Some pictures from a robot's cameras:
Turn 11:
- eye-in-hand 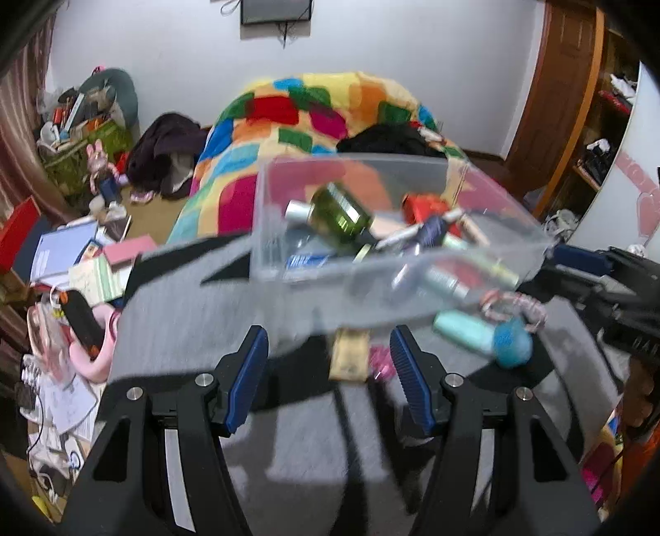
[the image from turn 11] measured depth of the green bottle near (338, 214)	0.231m
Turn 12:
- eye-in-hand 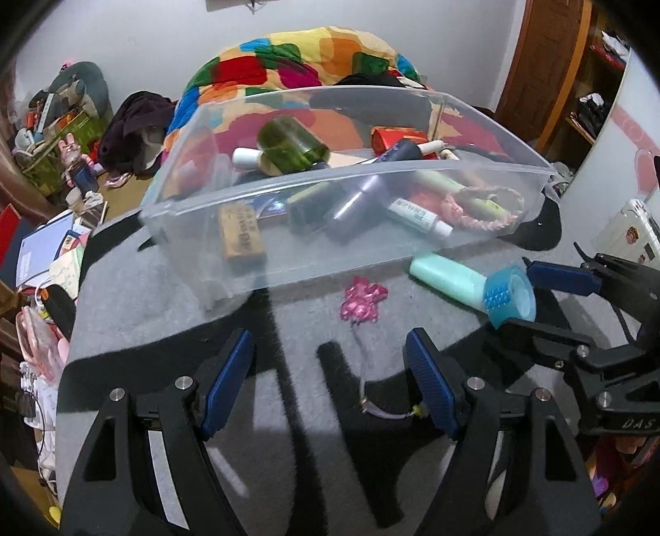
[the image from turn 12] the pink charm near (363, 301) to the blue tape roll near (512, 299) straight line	0.085m
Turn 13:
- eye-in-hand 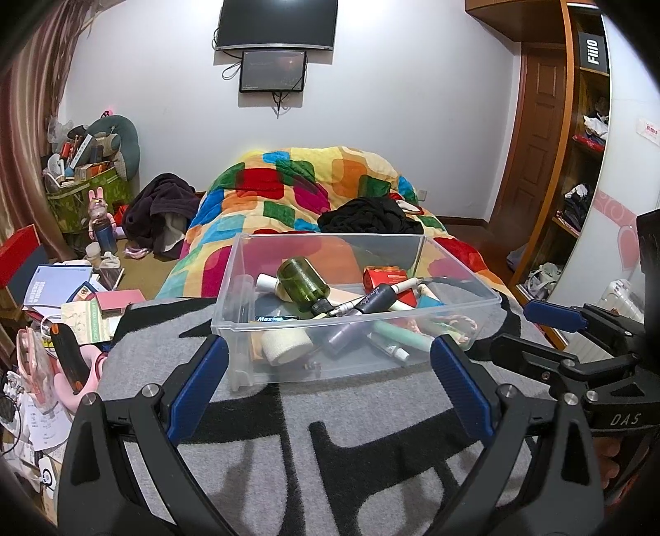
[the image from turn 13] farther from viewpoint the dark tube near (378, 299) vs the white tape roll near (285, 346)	the dark tube
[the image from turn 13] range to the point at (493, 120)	1.645m
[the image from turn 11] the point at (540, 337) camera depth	0.180m
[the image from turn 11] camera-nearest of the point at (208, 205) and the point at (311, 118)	the point at (208, 205)
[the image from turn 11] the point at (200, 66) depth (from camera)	1.027m
